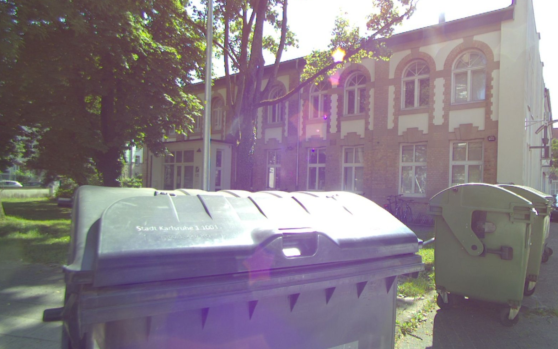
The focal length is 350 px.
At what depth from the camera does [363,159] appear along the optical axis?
16.1 meters

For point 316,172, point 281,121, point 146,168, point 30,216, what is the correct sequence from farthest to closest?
point 146,168 → point 281,121 → point 316,172 → point 30,216

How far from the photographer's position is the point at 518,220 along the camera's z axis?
3.42m

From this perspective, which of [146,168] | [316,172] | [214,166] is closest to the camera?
[316,172]

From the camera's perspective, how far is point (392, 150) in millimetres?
15143

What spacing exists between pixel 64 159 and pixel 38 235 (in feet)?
20.0

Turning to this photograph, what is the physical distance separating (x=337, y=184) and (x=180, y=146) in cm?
1030

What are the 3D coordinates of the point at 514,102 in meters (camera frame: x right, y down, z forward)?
(8.49, -2.50, 12.16)

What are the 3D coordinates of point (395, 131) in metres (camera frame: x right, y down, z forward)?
(5.13, -1.83, 15.09)

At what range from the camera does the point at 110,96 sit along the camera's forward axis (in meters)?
15.9

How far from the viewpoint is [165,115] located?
585 inches

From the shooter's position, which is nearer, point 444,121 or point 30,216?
point 30,216

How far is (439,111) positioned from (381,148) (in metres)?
2.79

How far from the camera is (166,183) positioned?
24499 millimetres

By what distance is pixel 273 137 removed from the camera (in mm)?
19583

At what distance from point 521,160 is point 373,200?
19.3 ft

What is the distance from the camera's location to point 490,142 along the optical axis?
41.8 ft

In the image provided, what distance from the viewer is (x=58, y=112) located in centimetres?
1559

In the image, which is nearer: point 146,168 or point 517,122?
point 517,122

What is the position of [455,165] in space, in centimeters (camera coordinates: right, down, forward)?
(734, -37, 1415)

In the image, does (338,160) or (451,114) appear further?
(338,160)

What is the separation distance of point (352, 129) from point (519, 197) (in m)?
13.1

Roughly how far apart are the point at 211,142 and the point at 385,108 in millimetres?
10169
